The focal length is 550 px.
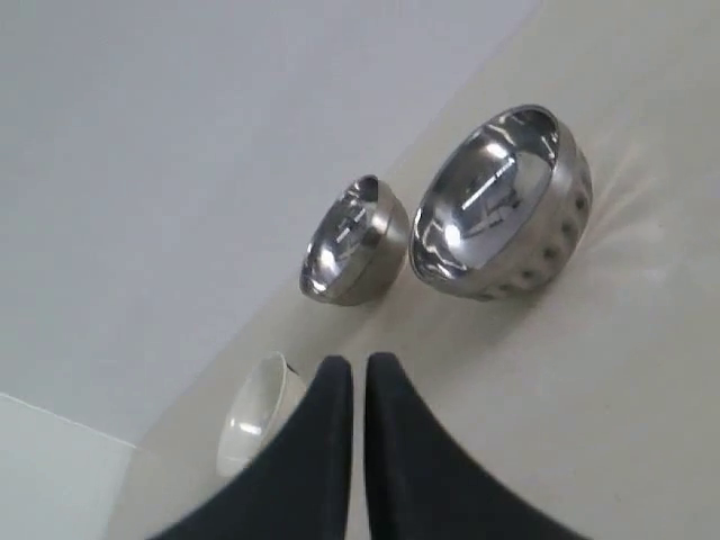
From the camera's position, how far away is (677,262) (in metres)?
0.295

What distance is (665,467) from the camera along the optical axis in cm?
24.8

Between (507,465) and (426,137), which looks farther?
(426,137)

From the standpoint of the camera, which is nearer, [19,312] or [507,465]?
[507,465]

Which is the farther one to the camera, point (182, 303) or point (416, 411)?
point (182, 303)

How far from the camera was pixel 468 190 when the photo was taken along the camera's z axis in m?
0.434

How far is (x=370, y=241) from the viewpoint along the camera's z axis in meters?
0.514

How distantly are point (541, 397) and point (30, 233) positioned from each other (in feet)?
2.336

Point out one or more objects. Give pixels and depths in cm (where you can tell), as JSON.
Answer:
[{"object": "smooth bowl", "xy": [354, 241]}, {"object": "ribbed bowl", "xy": [503, 208], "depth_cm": 41.9}]

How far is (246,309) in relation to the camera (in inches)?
34.31

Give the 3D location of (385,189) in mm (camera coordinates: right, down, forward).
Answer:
(26, -55, 531)

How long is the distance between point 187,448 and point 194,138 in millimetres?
444

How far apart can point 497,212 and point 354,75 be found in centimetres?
30.3

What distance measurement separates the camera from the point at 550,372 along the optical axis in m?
0.328

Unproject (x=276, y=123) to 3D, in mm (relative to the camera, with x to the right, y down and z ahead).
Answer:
(-100, -151, 677)

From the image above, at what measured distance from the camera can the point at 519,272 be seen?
0.346m

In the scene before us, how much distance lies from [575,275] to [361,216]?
276 mm

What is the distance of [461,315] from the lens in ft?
1.403
